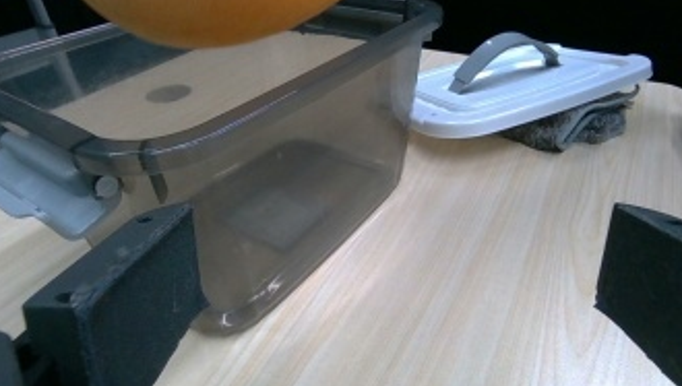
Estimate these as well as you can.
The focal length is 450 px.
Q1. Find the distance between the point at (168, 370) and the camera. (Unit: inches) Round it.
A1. Depth: 9 inches.

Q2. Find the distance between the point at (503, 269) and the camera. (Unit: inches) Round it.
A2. Depth: 11 inches.

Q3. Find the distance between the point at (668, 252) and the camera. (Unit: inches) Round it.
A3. Depth: 3 inches.

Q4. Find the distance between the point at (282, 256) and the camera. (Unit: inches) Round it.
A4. Depth: 10 inches.

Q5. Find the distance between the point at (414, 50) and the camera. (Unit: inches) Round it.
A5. Depth: 11 inches.

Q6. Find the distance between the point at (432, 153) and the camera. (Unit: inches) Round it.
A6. Depth: 15 inches.

